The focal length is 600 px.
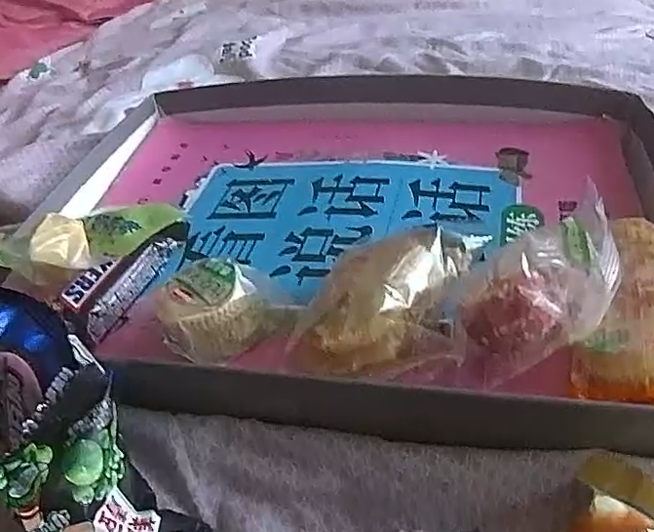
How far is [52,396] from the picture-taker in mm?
163

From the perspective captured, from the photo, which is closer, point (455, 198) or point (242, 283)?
point (242, 283)

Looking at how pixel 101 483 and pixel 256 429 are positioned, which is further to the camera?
pixel 256 429

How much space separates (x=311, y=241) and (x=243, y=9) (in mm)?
487

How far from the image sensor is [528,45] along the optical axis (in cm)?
49.8

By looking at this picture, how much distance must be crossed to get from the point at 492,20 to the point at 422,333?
0.50m

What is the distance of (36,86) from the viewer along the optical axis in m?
0.58

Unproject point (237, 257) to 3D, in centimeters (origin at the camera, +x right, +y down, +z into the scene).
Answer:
(-4.1, -0.4, 27.2)

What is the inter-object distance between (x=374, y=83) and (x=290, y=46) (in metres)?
0.21

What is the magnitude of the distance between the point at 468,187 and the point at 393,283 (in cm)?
11.9

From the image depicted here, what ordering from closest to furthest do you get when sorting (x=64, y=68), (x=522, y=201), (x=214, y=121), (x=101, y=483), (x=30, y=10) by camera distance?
(x=101, y=483)
(x=522, y=201)
(x=214, y=121)
(x=64, y=68)
(x=30, y=10)

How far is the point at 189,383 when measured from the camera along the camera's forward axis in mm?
186

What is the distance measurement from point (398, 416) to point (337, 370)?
0.03m

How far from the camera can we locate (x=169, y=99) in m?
0.38

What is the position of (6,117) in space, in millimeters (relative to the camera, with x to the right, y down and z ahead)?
(-305, -158, 512)

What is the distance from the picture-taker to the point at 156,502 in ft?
0.58

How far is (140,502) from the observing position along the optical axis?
0.16m

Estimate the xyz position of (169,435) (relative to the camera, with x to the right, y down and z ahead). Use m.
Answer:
(-0.053, 0.056, 0.190)

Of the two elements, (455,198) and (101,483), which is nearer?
(101,483)

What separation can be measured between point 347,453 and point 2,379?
0.11 meters

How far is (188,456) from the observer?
0.19 meters

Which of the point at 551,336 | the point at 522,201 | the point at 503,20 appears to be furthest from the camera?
the point at 503,20

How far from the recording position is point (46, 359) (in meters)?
0.17
